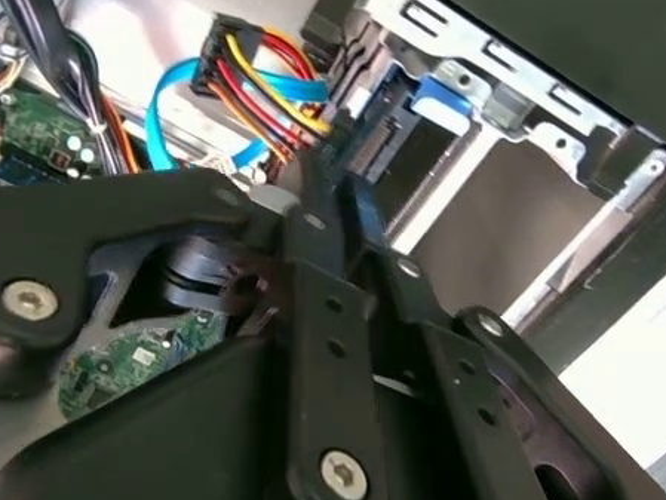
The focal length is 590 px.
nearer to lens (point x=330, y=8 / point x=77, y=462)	point x=77, y=462
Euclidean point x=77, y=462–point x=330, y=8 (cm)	12
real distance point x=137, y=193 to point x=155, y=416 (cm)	4
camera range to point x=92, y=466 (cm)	6
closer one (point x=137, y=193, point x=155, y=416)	point x=155, y=416
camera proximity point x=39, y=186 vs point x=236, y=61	point x=39, y=186
